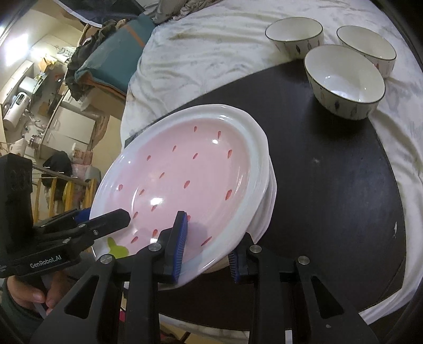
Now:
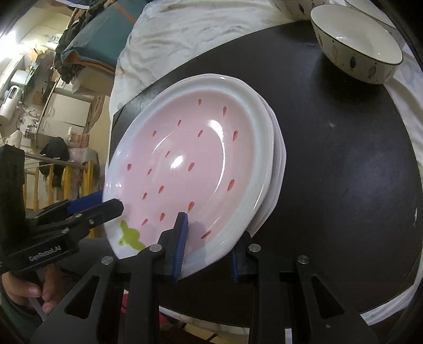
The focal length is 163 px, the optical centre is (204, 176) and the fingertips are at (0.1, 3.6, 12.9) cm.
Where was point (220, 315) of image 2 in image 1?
[222, 321]
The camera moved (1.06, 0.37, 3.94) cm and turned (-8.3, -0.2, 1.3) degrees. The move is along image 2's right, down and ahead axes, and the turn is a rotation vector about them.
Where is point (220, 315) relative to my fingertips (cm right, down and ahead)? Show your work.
Match in image 1: (222, 321)
Lens distortion: too large to triangulate
Depth by eye ≈ 14.2 cm
Right of the camera ≈ 1.8 cm
Down from the camera ≈ 16.8 cm
Offset = (right, down, depth) − fingertips = (1.8, 16.8, 14.2) − (0.1, 3.6, 12.9) = (1.7, 13.2, 1.3) cm
If I closed now, would that point be between the fingertips? no
